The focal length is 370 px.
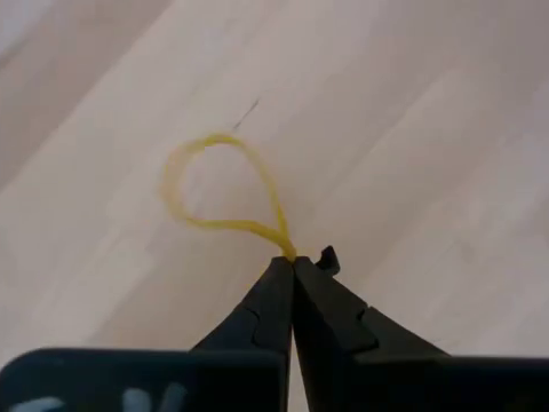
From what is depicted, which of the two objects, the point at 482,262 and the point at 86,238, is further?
the point at 482,262

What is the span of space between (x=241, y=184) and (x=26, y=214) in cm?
12.4

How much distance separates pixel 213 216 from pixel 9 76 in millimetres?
139

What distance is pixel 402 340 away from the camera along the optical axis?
62 millimetres

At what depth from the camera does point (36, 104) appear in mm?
198

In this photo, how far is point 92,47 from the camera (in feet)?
0.657

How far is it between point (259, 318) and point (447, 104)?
0.661ft

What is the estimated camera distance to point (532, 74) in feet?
0.744

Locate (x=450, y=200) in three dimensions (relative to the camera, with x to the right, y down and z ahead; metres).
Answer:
(0.102, -0.003, 0.224)

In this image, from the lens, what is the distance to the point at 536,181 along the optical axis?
0.229 metres

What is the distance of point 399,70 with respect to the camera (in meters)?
0.219

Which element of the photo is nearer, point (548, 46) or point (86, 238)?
point (86, 238)

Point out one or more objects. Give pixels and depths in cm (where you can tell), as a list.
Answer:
- yellow rubber band (217, 188)
- table (470, 136): 22.4 cm

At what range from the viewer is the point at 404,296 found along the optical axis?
0.224 metres

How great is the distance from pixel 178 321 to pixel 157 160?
0.093 metres

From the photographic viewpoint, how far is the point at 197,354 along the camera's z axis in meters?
0.035

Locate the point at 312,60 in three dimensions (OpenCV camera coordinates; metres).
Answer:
(0.021, -0.083, 0.213)
